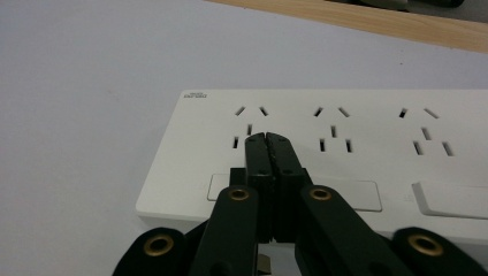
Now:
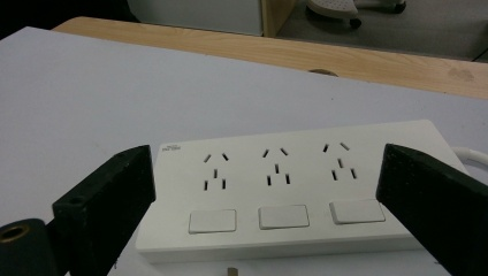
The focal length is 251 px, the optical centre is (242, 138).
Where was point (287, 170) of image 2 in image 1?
[348, 135]
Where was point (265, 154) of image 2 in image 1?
[317, 113]
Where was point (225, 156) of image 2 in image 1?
[263, 111]
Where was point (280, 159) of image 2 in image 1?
[338, 120]
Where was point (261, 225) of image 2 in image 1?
hidden
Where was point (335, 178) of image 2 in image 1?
[419, 152]
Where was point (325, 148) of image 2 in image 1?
[402, 113]
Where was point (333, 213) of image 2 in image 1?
[419, 198]
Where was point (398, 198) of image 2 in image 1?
on the gripper
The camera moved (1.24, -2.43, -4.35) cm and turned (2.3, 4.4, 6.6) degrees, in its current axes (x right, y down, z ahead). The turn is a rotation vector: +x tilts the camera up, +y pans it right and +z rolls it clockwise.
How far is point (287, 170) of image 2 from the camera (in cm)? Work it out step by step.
Same point in image 1: (348, 135)
Lens distortion: small
Corrected for the turn = (348, 135) rotated by (-2.3, -4.4, -6.6) degrees = (326, 134)
Shift in x = 326 - 287 = 39 px
Pixels from centre = 326 - 242 = 84 px
Depth = (focal length * move right - pixels from centre * move ahead) / shift = (251 * 1.24 - 84 * (-4.35)) / 39 = (311.24 - (-365.4)) / 39 = 676.64 / 39 = 17.3 cm
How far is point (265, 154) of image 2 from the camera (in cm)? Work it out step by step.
Same point in image 1: (317, 113)
Lens distortion: small
Corrected for the turn = (317, 113) rotated by (-2.3, -4.4, -6.6) degrees = (294, 116)
Shift in y = 116 - 154 = -38 px
Pixels from centre = 116 - 138 = -22 px
Depth = (focal length * move down - pixels from centre * move ahead) / shift = (251 * (-2.43) - (-22) * (-4.35)) / (-38) = (-609.93 - 95.7) / (-38) = -705.63 / (-38) = 18.6 cm
